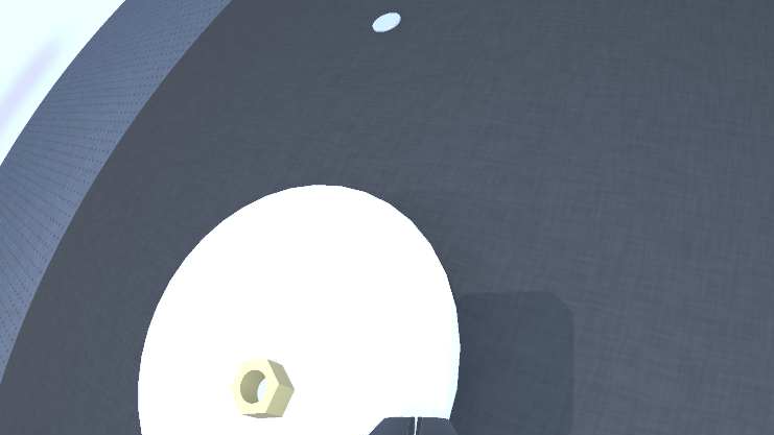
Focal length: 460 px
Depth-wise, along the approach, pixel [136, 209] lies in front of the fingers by 194 millimetres.
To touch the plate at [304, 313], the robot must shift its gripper 62 millimetres to the left, 3 millimetres up and 87 millimetres forward.
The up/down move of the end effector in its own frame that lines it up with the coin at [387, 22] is 184 millimetres up.
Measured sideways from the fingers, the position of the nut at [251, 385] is 85 millimetres to the left.
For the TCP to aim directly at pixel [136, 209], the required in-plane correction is 244 millimetres to the left and 47 millimetres up.
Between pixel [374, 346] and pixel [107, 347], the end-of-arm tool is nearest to pixel [374, 346].
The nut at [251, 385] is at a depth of 202 millimetres.
